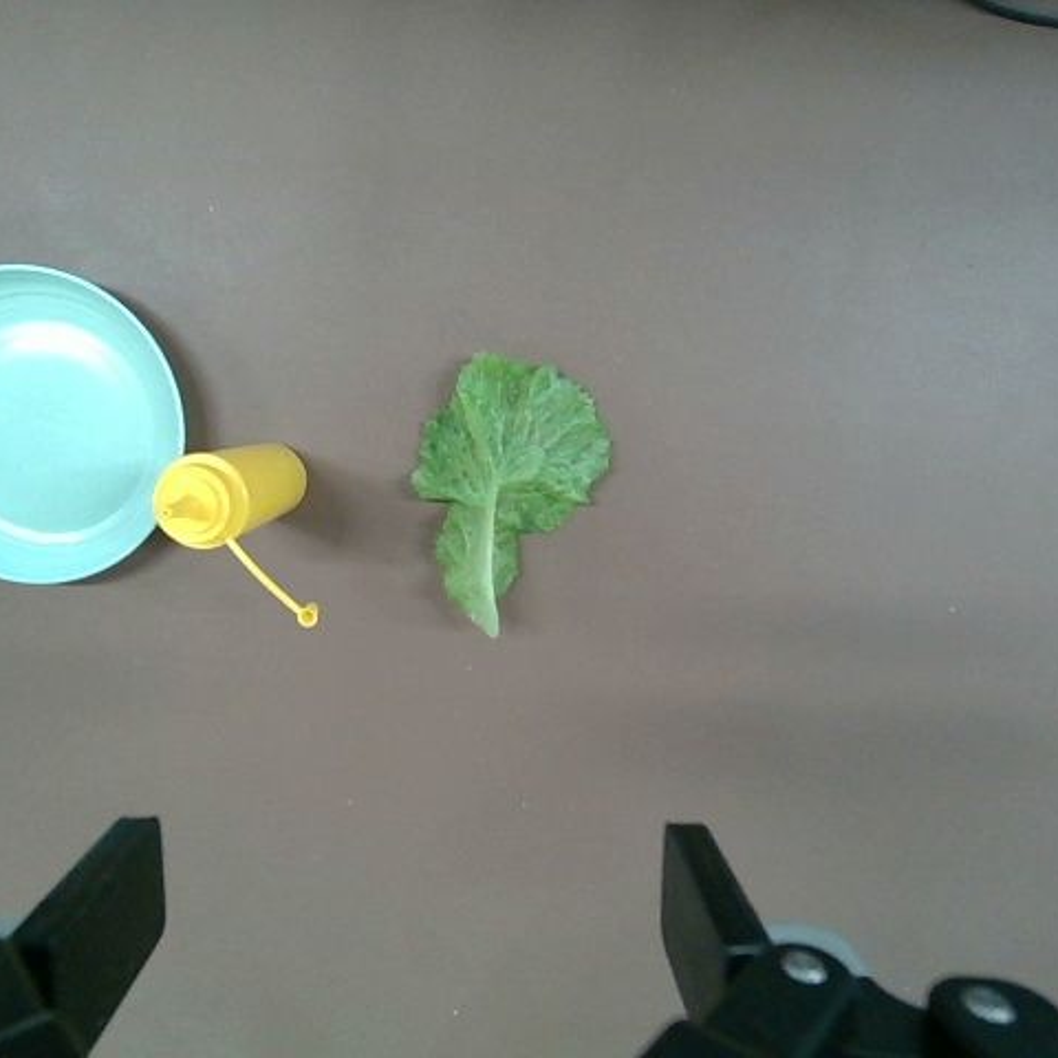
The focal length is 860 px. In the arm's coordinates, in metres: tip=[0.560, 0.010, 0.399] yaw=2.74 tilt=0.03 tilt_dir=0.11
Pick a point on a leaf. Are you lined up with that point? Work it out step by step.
Leaf: at (519, 446)
Spot straight below the gripper: (470, 549)
Error right in the image ≈ 0.032 m
Error up in the image ≈ 0.063 m
Image right, in the arm's axes = (cos(yaw), sin(yaw)) = (cos(2.74), sin(2.74)) = (-0.920, 0.391)
Image up, in the arm's axes = (-sin(yaw), cos(yaw)) = (-0.391, -0.920)
Move = error right × image right + error up × image up = 0.032 × (-0.920, 0.391) + 0.063 × (-0.391, -0.920) = (-0.054, -0.045) m
Target = tip + move = (0.560, 0.010) + (-0.054, -0.045) = (0.506, -0.035) m
Distance to move = √((-0.054)² + (-0.045)²) = 0.070 m
Lined up (within 0.02 m)? 0.070 ≥ 0.02, so no
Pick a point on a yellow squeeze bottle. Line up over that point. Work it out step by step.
Yellow squeeze bottle: at (214, 497)
Spot straight below the gripper: (470, 549)
Error right in the image ≈ -0.117 m
Error up in the image ≈ 0.046 m
Image right, in the arm's axes = (cos(yaw), sin(yaw)) = (cos(2.74), sin(2.74)) = (-0.920, 0.391)
Image up, in the arm's axes = (-sin(yaw), cos(yaw)) = (-0.391, -0.920)
Move = error right × image right + error up × image up = -0.117 × (-0.920, 0.391) + 0.046 × (-0.391, -0.920) = (0.090, -0.088) m
Target = tip + move = (0.560, 0.010) + (0.090, -0.088) = (0.650, -0.078) m
Distance to move = √(0.090² + (-0.088)²) = 0.126 m
Lined up already (within 0.02 m)? 0.126 ≥ 0.02, so no
